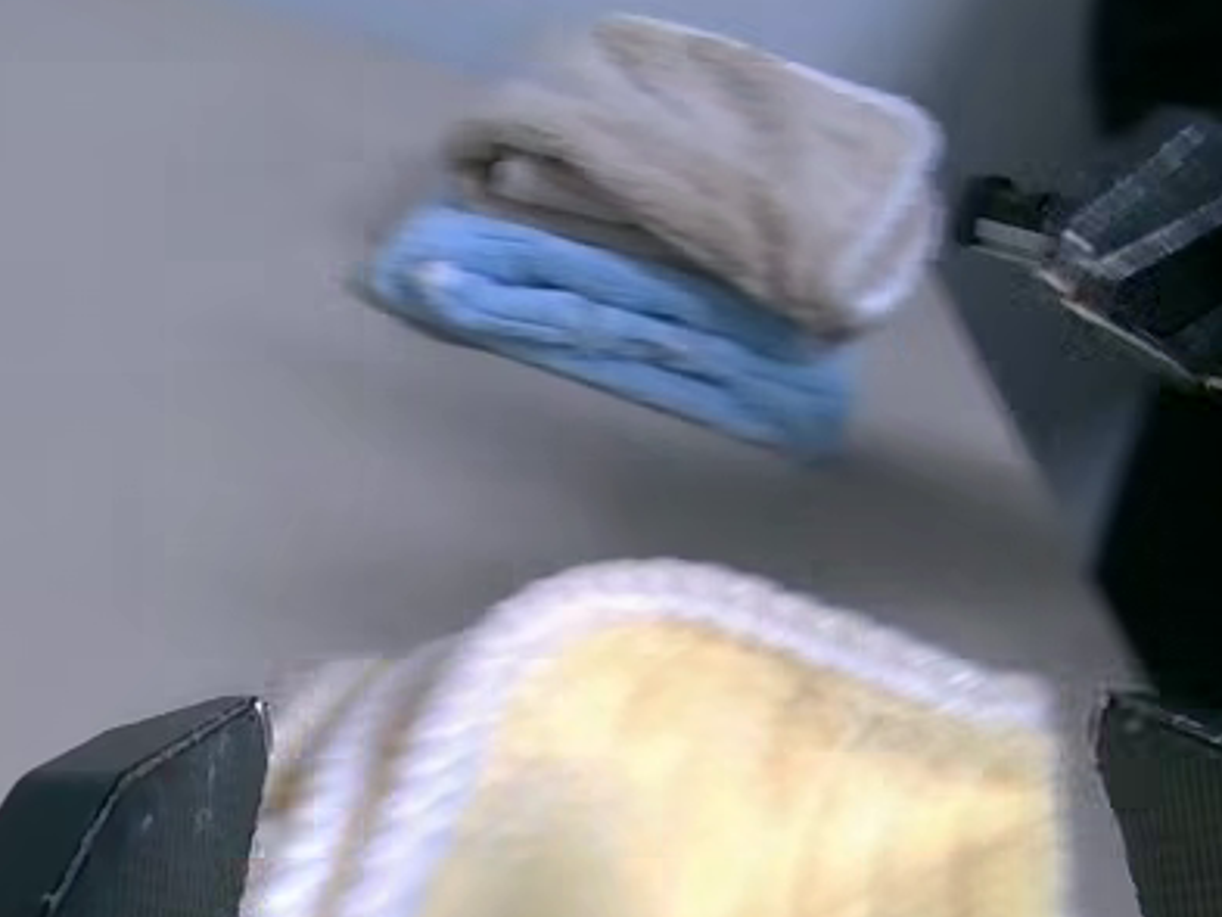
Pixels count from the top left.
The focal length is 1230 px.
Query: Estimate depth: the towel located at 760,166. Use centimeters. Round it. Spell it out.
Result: thirty-seven centimetres
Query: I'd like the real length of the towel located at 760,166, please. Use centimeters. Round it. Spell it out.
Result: fifteen centimetres
